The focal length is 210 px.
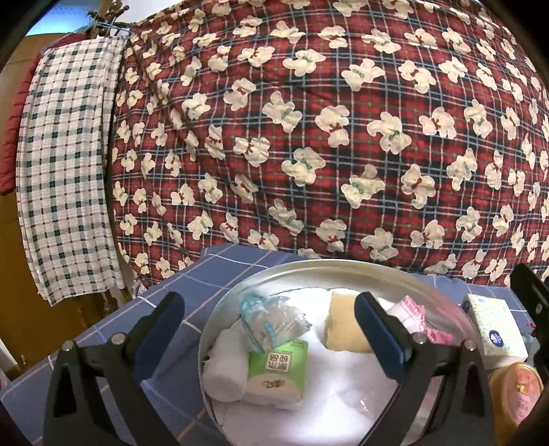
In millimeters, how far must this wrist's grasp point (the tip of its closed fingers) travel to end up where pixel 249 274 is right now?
232

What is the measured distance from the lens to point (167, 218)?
553 mm

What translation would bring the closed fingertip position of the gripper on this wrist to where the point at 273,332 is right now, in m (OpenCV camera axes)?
(0.005, 0.047, 0.030)

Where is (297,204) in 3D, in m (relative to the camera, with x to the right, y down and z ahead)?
(0.054, -0.056, 0.391)

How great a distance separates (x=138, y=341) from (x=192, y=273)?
0.999 ft

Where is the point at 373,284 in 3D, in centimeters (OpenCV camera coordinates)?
(14.8, 7.0, 26.5)

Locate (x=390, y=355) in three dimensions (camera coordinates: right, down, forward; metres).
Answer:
(0.050, 0.050, 0.065)

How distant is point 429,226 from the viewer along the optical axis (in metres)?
0.302

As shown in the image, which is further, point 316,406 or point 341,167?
point 341,167

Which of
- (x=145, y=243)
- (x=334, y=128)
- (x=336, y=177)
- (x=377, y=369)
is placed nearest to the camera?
(x=377, y=369)

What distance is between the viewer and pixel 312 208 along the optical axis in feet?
1.244

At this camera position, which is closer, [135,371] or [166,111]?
[135,371]

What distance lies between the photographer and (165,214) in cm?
55.1

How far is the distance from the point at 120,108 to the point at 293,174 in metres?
0.662

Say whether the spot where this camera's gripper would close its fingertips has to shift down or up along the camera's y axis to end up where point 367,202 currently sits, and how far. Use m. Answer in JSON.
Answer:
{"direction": "up", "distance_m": 0.092}

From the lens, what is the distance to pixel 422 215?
30.2 cm

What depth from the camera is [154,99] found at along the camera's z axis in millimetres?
461

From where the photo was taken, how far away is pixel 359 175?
0.326 metres

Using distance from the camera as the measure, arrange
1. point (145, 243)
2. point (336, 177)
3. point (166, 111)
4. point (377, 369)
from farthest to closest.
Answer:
point (145, 243), point (166, 111), point (336, 177), point (377, 369)

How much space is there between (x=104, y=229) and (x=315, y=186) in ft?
2.254

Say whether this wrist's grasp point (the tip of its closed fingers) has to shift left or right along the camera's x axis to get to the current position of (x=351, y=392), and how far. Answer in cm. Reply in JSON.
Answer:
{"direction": "right", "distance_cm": 7.7}

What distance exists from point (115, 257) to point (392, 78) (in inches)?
36.32

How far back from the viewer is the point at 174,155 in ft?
1.664

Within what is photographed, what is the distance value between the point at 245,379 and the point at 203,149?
441 mm

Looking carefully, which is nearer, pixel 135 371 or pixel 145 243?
pixel 135 371

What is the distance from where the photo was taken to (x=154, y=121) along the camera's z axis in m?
0.493

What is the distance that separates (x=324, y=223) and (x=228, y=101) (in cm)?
31.8
